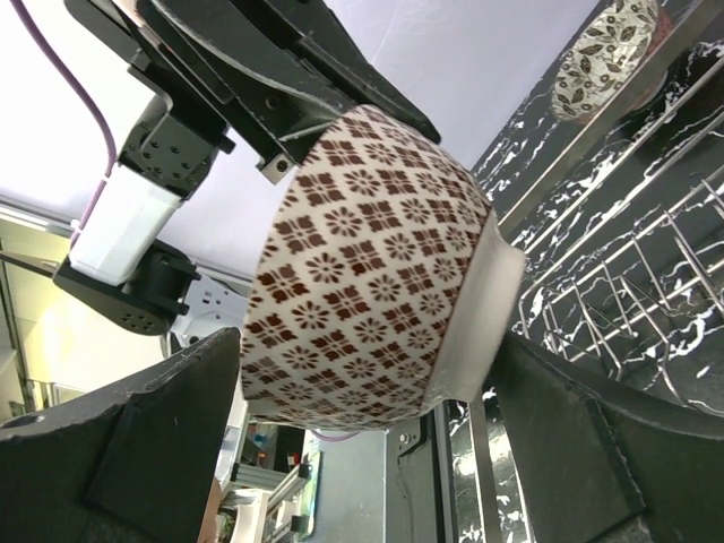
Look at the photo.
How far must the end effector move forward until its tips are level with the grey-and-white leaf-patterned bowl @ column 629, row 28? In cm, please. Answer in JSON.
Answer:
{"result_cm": 36.1}
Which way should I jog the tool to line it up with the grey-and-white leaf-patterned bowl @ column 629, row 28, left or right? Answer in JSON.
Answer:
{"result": "right"}
